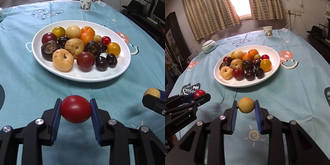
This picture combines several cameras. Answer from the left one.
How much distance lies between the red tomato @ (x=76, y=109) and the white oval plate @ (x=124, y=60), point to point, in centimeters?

Roughly 21.1 cm in a straight line.

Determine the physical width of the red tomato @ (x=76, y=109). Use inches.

Somewhere near 1.2 in.

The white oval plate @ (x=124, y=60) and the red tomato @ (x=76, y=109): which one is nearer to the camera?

The red tomato is in front.

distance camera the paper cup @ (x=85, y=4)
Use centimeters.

About 49.6 cm.

